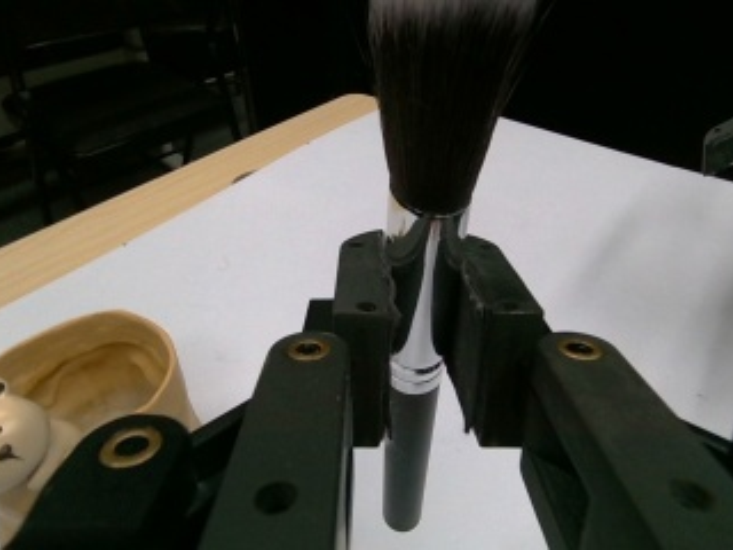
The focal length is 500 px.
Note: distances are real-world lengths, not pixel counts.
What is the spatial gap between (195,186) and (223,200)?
75mm

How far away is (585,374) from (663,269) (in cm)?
34.4

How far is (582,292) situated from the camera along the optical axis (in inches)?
13.27

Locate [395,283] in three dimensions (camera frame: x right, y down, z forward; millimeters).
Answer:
(6, 2, 95)

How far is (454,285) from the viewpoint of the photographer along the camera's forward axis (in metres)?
0.095

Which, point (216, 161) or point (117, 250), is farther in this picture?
point (216, 161)

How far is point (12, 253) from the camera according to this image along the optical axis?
393mm

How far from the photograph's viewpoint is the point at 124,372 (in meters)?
0.230

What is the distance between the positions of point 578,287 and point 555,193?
12.6 centimetres

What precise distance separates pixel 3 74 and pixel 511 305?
186.7 cm

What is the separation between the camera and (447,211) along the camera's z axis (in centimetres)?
8.6

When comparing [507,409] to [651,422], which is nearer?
[651,422]

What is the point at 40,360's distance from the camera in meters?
0.206

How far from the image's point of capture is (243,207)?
0.410 meters

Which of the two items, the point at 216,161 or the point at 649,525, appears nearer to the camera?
the point at 649,525

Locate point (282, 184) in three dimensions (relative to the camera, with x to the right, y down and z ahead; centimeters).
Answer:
(-7.2, -7.9, 43.6)

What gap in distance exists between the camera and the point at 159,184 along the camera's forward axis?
0.480m
